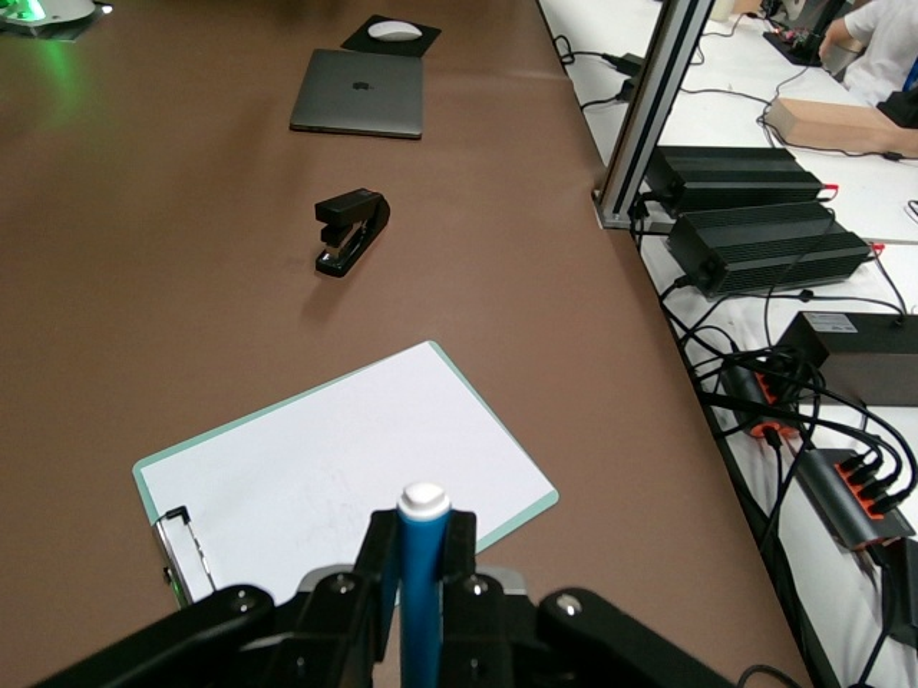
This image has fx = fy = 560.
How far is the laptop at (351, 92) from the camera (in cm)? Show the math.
True size ≈ 21.4 cm
Edges: (299, 89), (422, 97)
Size in pixels = √((422 − 299)² + (97 − 89)²) = 123 px
Distance = focal length × true size ÷ size in pixels = 560 × 21.4 ÷ 123 = 97.4 cm
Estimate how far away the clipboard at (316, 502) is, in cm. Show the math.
True size ≈ 30.8 cm
Edges: (166, 565), (502, 425)
Size in pixels = √((502 − 166)² + (565 − 425)²) = 364 px
Distance = focal length × true size ÷ size in pixels = 560 × 30.8 ÷ 364 = 47.4 cm
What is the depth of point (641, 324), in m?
0.674
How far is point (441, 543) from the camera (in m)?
0.150
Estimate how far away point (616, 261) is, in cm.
75.2
